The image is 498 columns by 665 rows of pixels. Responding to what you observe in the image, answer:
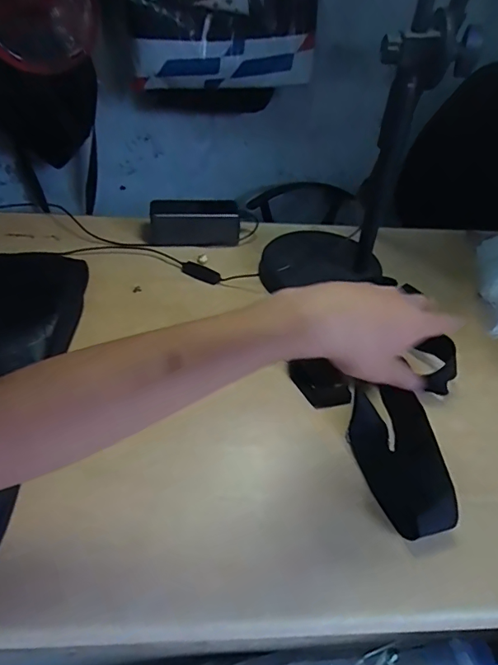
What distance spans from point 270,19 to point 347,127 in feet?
1.279

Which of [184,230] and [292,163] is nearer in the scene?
[184,230]

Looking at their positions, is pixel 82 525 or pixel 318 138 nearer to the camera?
pixel 82 525

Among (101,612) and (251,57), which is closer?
(101,612)

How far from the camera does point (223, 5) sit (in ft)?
2.691

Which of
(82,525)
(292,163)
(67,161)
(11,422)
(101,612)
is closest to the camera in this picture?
(11,422)

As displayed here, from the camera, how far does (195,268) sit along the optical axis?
0.638 m

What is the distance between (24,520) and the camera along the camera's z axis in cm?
36.5

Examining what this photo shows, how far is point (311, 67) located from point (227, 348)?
0.891m

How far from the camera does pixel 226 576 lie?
355 mm

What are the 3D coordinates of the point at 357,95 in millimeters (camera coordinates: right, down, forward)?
(268, -586, 1136)

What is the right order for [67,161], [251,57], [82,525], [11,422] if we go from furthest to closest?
[67,161] > [251,57] > [82,525] > [11,422]

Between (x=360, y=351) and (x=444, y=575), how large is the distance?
20.4 cm

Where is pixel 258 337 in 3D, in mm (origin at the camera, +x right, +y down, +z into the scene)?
(6, 3, 278)

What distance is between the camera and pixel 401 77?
44.8cm

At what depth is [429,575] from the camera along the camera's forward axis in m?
0.359

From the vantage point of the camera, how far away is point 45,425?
27.0cm

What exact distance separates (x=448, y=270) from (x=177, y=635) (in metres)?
0.564

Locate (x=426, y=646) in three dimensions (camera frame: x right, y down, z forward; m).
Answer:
(0.177, 0.313, 0.459)

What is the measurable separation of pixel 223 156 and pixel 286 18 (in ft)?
1.217

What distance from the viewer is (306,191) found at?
130.6cm

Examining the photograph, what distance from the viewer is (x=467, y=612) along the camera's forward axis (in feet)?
1.137

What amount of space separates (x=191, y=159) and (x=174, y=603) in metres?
1.103
